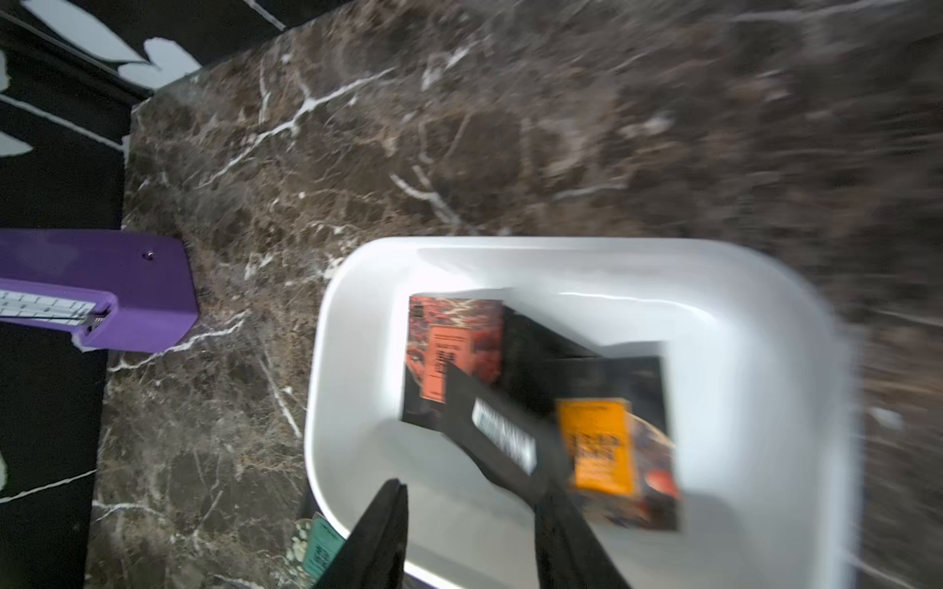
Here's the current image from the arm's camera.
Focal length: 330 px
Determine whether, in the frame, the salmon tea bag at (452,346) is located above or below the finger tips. above
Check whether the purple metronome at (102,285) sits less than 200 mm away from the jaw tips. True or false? false
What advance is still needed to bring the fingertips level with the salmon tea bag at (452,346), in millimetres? around 127 mm
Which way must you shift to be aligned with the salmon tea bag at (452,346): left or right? left
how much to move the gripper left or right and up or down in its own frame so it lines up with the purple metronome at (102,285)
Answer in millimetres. left: 342 mm and down: 37 mm
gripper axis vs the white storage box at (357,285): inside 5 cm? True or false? false
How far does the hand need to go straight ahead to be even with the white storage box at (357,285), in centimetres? around 13.1 cm
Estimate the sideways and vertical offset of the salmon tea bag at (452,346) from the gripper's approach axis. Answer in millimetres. left: 11 mm and down: 39 mm
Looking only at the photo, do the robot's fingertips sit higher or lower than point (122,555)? higher
